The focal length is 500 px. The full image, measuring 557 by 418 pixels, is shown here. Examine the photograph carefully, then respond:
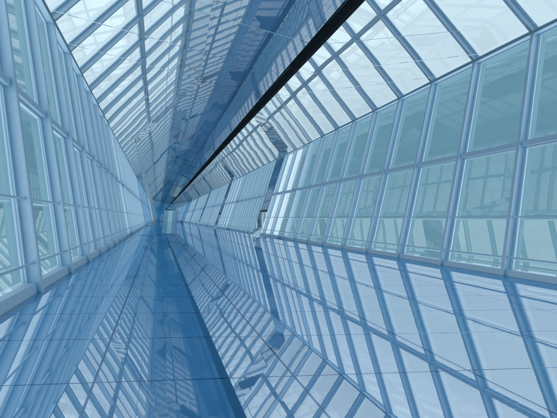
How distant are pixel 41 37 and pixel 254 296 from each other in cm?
2396

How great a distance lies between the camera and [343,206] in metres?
35.4

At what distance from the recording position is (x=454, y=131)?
39.8 m

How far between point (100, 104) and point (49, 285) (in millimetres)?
12207

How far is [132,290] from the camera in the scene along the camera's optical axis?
6.08 metres

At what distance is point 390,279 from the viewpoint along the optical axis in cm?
805

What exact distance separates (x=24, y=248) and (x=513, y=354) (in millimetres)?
4679

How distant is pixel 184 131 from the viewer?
18.9 m

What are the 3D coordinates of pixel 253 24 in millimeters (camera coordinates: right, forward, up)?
(-393, 7555, 2834)

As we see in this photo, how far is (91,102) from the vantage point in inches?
602

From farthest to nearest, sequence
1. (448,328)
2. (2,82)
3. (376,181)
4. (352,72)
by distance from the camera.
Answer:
(376,181) → (352,72) → (2,82) → (448,328)

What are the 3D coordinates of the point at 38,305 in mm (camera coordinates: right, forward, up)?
(-2165, 4980, -820)

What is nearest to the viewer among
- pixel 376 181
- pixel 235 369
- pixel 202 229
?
pixel 235 369

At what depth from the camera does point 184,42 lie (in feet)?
29.8

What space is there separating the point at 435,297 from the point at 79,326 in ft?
12.6

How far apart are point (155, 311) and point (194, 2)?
179 inches

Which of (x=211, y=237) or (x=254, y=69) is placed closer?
(x=254, y=69)

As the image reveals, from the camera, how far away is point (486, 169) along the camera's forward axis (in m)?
40.3

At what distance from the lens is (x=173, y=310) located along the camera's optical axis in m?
4.89

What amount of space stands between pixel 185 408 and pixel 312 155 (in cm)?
3981

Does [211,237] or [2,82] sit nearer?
[2,82]

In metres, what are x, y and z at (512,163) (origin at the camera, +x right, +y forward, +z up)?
(18.81, 41.65, 3.58)
